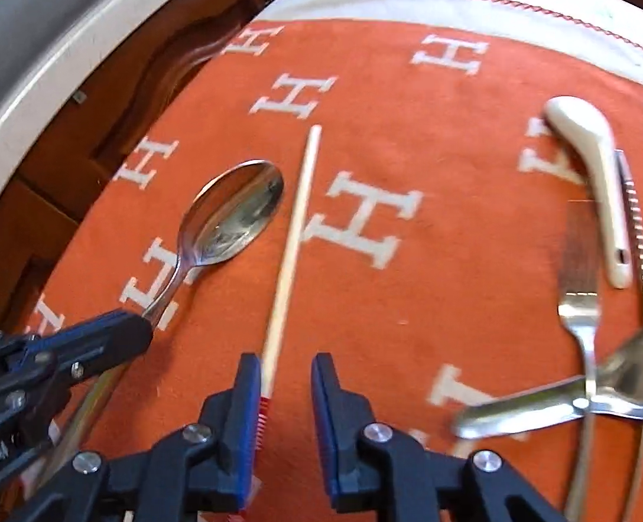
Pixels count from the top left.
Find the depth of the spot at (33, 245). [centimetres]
About 26.3 cm.
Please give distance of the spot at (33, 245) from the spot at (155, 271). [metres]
About 0.186 m.
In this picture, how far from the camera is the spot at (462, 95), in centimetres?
About 19.5 cm.
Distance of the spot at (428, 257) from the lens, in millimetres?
About 160 mm.
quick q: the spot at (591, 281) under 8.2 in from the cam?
Yes.
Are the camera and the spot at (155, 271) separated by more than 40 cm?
No.
